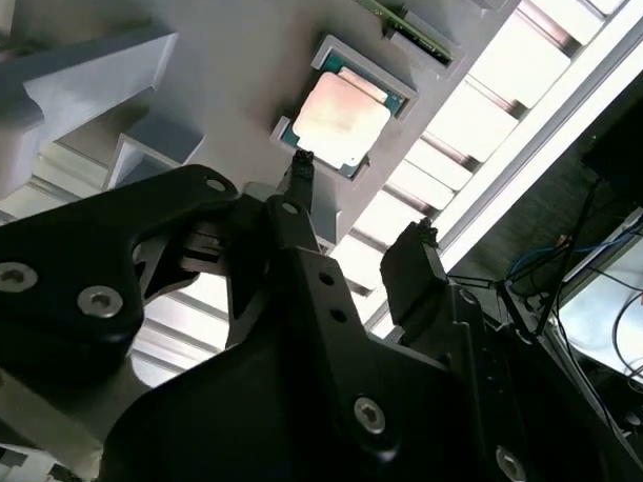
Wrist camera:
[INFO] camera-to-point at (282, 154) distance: 0.251m.
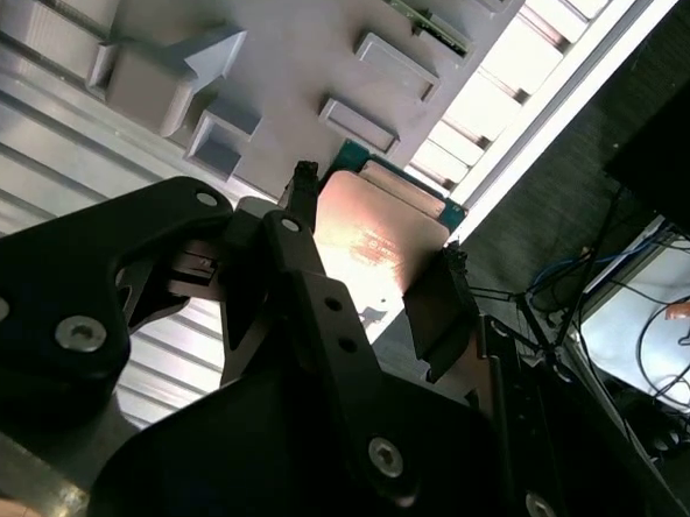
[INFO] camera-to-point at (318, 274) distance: 0.097m.
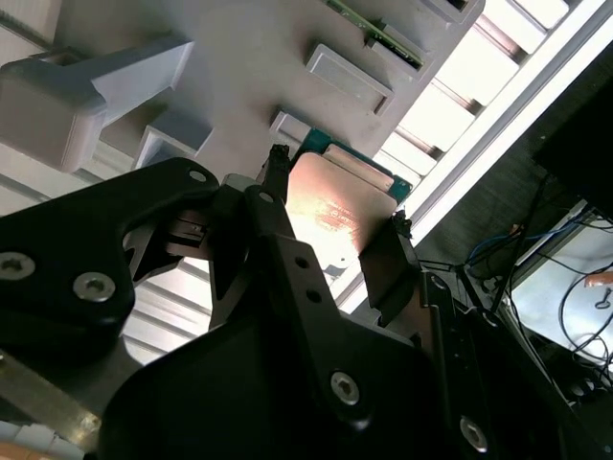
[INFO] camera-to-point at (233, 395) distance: 0.061m.
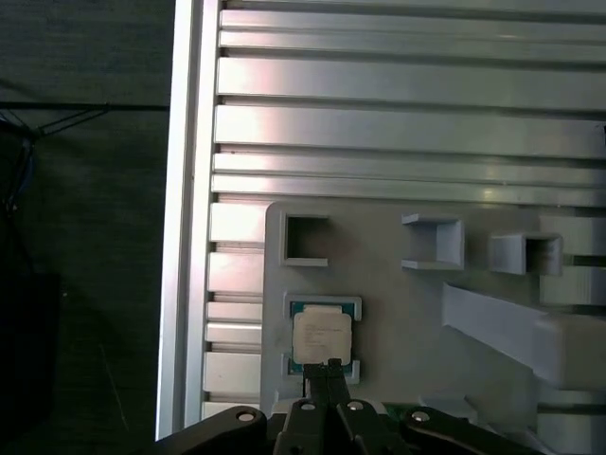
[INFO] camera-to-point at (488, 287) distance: 0.294m.
